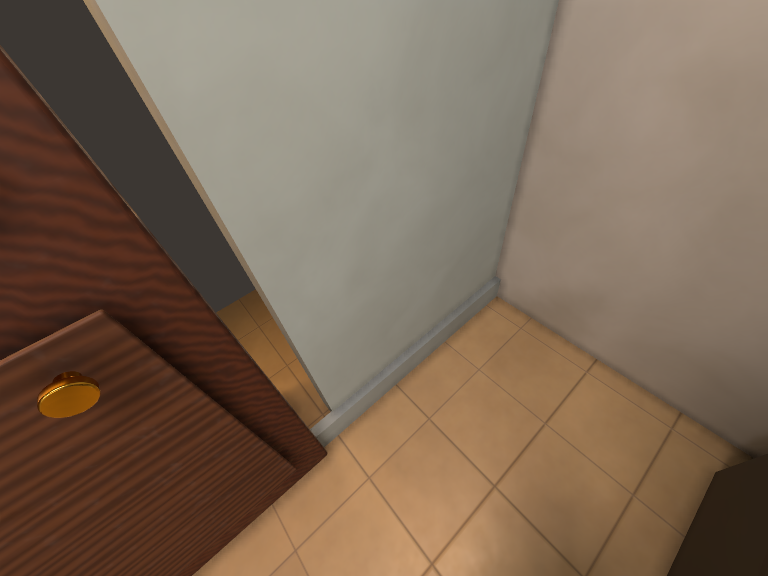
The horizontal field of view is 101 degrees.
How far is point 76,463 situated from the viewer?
51.3 centimetres

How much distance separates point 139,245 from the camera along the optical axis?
17.32 inches

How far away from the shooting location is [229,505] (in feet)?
2.932

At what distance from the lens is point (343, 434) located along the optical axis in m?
1.300

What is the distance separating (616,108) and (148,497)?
1.485m

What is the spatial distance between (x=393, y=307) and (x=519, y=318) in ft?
2.640

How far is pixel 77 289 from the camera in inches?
16.52

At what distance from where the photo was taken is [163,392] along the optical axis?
55.1 cm

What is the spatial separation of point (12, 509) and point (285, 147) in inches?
28.08

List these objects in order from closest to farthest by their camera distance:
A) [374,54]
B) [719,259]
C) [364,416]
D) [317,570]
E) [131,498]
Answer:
1. [374,54]
2. [131,498]
3. [719,259]
4. [317,570]
5. [364,416]

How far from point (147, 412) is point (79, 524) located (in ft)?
0.870

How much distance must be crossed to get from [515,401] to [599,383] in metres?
0.368

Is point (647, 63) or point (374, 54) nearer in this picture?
point (374, 54)

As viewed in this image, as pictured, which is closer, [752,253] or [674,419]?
[752,253]

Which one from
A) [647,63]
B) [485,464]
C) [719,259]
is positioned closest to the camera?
[647,63]

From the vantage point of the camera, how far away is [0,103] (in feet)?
0.989

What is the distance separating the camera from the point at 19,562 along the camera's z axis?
54.1 centimetres

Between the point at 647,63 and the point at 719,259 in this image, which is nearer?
the point at 647,63

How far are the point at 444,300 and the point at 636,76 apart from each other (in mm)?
904

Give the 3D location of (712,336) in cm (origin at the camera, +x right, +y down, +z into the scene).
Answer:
(103.7, 15.3, 100.0)

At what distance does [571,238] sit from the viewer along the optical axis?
1188mm

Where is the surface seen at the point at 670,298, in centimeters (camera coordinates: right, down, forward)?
(93.5, 3.4, 103.5)

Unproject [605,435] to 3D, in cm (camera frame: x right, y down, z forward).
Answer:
(84.1, 56.0, 120.3)
